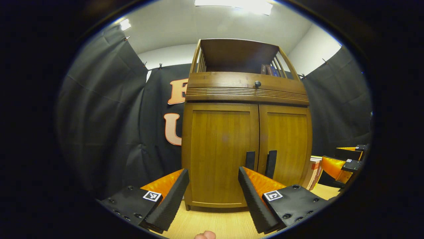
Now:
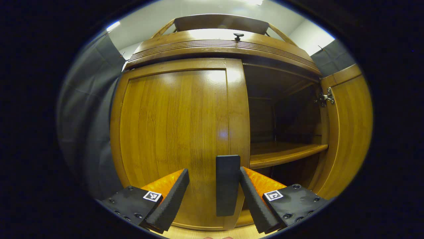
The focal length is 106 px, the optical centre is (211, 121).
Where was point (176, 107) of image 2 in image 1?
[227, 130]
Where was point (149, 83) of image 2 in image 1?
[210, 116]
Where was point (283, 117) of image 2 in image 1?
hidden
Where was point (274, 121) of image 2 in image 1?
hidden
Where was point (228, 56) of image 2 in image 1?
[251, 102]
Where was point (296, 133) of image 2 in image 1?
hidden
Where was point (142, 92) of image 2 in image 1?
[206, 120]
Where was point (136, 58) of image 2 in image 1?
[193, 94]
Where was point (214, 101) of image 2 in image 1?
[244, 128]
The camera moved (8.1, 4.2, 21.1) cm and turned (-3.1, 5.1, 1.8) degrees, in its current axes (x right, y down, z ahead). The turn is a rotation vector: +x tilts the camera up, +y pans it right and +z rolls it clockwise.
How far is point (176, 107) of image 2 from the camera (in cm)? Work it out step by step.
Match in image 1: (227, 130)
Lens distortion: small
Corrected for the turn = (227, 130) rotated by (3.1, -5.1, -1.8) degrees = (218, 124)
Parallax in x = 218 - 176 = 42 px
Pixels from centre = 218 - 211 = 7 px
Depth = (focal length * move right - pixels from centre * move ahead) / parallax = (106 * 8.1 - 7 * 21.1) / 42 = (858.6 - 147.7) / 42 = 710.9 / 42 = 16.9 cm
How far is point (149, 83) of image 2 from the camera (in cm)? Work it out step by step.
Match in image 1: (210, 116)
Lens distortion: too large to triangulate
Estimated depth ≈ 16.7 cm
